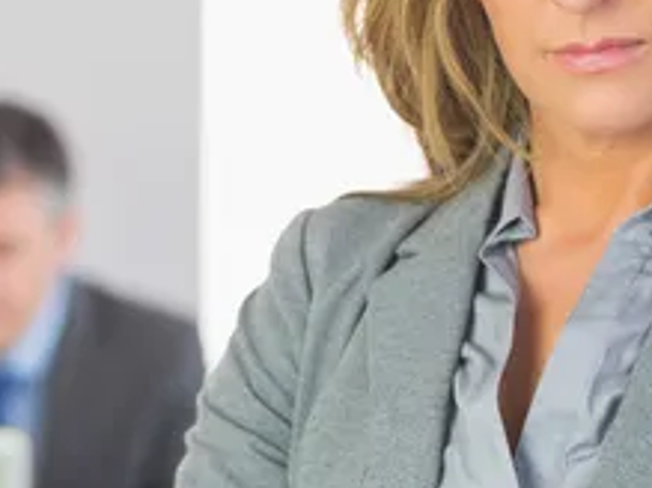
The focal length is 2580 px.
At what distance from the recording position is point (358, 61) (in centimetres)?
179

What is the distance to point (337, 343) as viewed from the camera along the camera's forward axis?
69.0 inches

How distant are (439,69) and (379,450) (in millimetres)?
278

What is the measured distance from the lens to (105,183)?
5928 mm

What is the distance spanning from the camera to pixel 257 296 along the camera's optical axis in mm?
1807

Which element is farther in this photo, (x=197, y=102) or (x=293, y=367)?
(x=197, y=102)

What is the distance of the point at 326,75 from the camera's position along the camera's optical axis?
619 centimetres

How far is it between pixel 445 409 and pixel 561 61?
0.78 ft

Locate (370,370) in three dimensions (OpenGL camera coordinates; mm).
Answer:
(29, -84, -1710)

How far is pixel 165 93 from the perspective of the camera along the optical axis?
5.95 meters

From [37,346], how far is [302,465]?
3.05 meters

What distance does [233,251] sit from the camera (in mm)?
6111

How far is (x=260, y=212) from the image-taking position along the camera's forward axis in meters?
6.12

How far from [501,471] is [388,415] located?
9cm

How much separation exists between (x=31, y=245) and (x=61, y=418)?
0.32 metres

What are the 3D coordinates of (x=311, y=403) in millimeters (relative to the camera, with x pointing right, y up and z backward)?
(-10, -108, -1745)

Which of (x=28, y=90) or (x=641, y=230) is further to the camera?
(x=28, y=90)

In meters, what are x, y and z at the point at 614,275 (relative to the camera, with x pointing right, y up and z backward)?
(0.19, -0.02, -1.69)

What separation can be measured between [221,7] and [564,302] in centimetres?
444

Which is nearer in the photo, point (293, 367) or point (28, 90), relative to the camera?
point (293, 367)

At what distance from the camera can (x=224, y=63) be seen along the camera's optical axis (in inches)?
240
